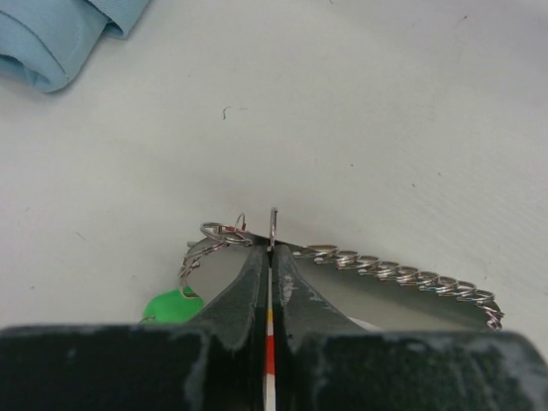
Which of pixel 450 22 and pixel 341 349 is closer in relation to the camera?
pixel 341 349

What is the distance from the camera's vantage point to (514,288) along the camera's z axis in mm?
233

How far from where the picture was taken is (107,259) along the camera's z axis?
230mm

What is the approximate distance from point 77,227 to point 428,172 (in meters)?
0.23

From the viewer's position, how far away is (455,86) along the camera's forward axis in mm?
281

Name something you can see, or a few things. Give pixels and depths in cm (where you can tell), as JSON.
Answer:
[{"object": "keyring", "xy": [399, 273]}, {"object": "green key tag", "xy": [173, 306], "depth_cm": 21.6}]

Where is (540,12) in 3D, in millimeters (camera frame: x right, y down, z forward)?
(216, -157, 308)

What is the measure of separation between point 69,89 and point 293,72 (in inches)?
6.21

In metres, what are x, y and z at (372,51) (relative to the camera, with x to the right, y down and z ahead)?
(0.074, -0.116, 0.289)

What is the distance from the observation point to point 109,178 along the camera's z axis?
0.810ft

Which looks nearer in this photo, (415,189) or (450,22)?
(415,189)

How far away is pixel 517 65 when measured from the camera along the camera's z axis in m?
0.29

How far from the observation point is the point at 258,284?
0.10 m

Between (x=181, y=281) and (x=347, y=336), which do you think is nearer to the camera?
(x=347, y=336)

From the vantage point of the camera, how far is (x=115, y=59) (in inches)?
10.90

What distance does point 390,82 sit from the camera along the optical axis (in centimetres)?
28.0

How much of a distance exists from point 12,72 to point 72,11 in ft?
0.19

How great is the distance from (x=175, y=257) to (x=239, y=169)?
69mm
